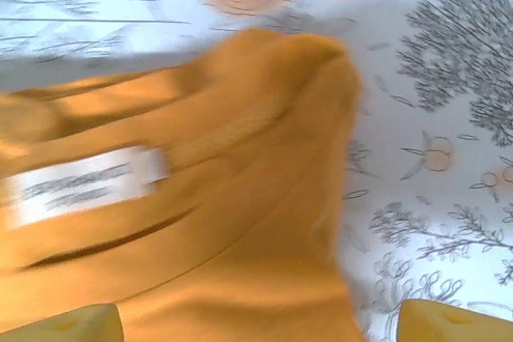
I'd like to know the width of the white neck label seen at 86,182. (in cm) Close to 1.7 cm.
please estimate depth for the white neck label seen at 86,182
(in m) I'd estimate 0.123 m.
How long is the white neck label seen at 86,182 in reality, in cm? Roughly 4.8 cm.
